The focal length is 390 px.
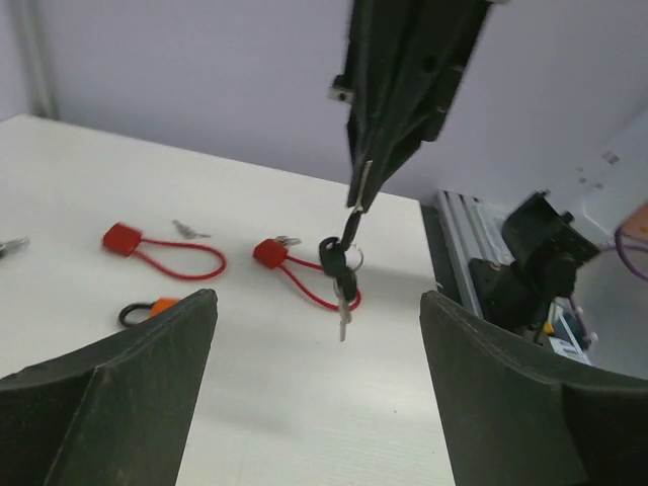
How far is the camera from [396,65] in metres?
0.20

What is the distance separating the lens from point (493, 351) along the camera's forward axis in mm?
89

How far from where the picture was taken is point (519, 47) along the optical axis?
23.59 inches

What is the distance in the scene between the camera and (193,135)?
722 mm

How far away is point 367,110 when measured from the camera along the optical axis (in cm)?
20.7

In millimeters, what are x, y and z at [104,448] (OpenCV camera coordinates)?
(-41, 37, 72)

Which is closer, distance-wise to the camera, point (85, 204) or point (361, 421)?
point (361, 421)

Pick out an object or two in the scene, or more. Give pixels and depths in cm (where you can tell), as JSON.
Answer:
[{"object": "ring", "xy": [361, 260]}, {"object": "black shackle", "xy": [127, 312], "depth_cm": 37.7}]

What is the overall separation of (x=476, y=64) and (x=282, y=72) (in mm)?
310

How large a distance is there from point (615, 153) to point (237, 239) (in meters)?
0.42

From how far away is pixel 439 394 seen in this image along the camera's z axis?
12.1 cm

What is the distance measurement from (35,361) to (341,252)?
288 mm

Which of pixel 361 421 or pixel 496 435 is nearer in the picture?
pixel 496 435

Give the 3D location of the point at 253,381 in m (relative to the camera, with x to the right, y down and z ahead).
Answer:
(-0.066, 0.120, 0.355)

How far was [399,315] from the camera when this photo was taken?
0.46 metres

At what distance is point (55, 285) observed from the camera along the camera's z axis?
39.7cm

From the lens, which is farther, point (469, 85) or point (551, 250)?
point (469, 85)

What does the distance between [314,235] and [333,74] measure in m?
0.28
